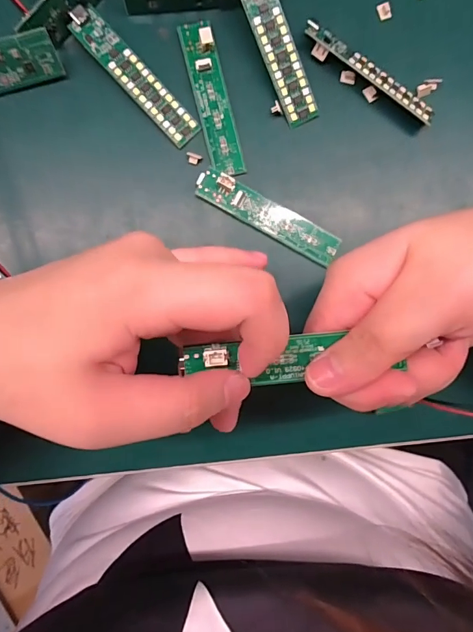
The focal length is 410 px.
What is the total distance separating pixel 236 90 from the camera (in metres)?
0.224

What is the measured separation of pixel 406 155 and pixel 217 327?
17.5 cm

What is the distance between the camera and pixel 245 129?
8.84 inches

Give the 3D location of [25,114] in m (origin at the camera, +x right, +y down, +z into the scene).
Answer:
(-0.115, -0.110, 0.223)

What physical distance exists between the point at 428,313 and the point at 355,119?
14.4 centimetres

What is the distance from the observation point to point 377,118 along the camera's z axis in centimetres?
23.1

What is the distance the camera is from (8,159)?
0.227 metres

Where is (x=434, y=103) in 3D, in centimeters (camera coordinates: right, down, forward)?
(11.1, -11.9, 23.1)

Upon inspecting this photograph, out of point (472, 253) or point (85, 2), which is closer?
point (472, 253)

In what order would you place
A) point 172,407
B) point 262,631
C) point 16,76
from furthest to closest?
point 16,76 → point 262,631 → point 172,407

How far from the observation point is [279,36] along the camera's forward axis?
0.213 metres

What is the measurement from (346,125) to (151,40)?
11.6 centimetres

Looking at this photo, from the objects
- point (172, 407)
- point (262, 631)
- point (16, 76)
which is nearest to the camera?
point (172, 407)

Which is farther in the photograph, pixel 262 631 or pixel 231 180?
pixel 231 180

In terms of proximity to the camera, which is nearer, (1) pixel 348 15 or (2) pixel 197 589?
(2) pixel 197 589

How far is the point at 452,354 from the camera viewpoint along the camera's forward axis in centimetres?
15.7

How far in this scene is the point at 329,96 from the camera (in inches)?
8.99

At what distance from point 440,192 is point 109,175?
185mm

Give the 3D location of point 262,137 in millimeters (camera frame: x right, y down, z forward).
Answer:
(14, -98, 226)

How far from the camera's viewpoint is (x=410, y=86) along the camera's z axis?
23.0 cm

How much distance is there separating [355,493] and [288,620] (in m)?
0.165

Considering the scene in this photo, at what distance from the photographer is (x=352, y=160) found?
23.1 cm

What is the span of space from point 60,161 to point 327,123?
0.150 metres
